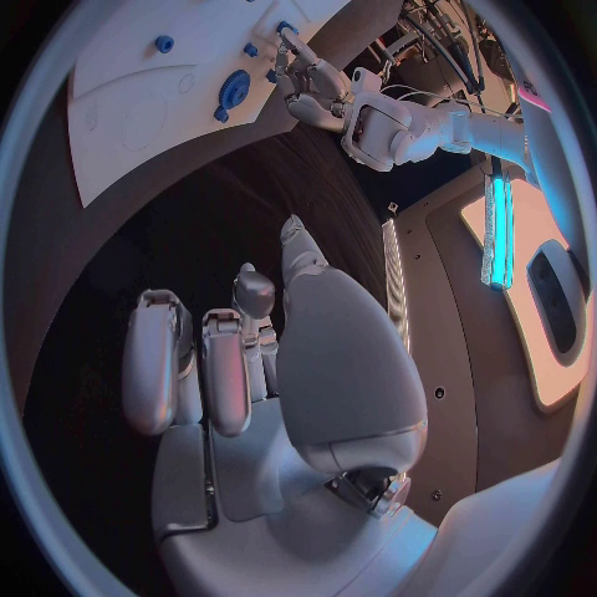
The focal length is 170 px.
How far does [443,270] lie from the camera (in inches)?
57.53

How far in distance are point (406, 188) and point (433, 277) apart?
1.80 m

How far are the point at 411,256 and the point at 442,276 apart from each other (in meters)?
0.61

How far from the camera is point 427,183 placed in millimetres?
2247

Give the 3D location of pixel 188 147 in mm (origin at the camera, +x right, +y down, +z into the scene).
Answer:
(-185, -212, 214)

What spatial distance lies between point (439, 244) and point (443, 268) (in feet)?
1.25

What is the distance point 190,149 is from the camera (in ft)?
0.74

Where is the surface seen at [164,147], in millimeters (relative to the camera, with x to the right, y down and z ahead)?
(-185, -174, 160)

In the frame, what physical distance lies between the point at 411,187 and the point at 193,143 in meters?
3.54

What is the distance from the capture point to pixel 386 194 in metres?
2.65

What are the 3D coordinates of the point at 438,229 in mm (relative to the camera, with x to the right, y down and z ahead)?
(2050, -783, 1782)

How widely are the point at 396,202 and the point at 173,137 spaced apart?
11.555ft

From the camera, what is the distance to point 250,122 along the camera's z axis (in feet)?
1.05

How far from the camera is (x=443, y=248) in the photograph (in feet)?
5.21

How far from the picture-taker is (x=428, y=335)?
1281mm

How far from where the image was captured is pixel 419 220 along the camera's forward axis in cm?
219.4

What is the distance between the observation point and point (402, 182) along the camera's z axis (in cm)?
244.1
